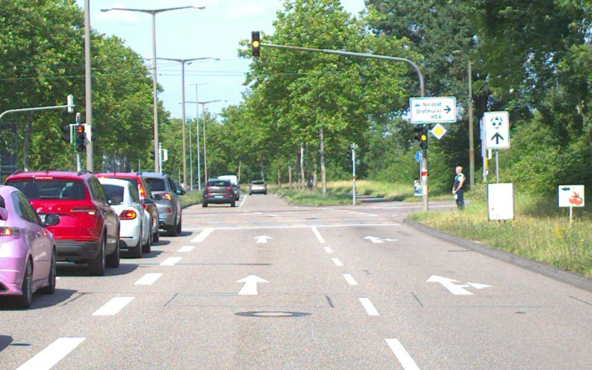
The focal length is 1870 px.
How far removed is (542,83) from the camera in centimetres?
4672

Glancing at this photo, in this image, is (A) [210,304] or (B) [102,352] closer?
(B) [102,352]

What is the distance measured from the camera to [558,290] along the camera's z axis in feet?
82.2

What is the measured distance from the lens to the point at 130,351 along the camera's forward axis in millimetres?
16169

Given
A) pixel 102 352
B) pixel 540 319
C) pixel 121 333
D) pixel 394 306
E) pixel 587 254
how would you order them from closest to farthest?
pixel 102 352
pixel 121 333
pixel 540 319
pixel 394 306
pixel 587 254

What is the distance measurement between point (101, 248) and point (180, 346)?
11552 millimetres

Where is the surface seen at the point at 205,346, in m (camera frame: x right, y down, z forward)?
(-0.80, 1.42, 16.59)

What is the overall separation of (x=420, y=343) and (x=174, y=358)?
2.62 m

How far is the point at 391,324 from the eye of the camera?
62.6 ft

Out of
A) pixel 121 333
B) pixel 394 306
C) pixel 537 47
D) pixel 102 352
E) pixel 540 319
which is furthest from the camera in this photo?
pixel 537 47

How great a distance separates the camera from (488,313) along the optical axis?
20719mm

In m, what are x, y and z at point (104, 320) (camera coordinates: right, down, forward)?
(-2.00, 1.40, 19.52)

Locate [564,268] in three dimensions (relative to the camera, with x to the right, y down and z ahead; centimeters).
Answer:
(414, 127, 2881)

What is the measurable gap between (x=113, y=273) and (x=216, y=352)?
499 inches

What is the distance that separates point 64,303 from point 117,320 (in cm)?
264

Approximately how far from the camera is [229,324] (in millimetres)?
18927

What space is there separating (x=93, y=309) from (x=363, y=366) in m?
6.55

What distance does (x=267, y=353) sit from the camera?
52.9 feet

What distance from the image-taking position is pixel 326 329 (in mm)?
18596

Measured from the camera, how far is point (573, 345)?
17.0 meters

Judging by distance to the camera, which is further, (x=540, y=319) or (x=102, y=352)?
(x=540, y=319)

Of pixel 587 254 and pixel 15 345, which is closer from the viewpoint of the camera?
pixel 15 345

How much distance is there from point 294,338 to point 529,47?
97.1 feet
